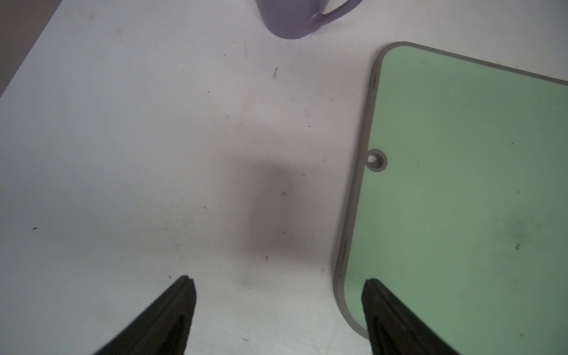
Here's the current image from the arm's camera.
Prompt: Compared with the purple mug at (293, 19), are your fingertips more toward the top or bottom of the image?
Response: bottom

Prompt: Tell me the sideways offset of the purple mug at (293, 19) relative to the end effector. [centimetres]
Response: right: 1.0 cm

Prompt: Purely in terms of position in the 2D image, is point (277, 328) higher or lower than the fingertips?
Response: lower

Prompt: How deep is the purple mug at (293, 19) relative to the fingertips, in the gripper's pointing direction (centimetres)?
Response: about 15.3 cm

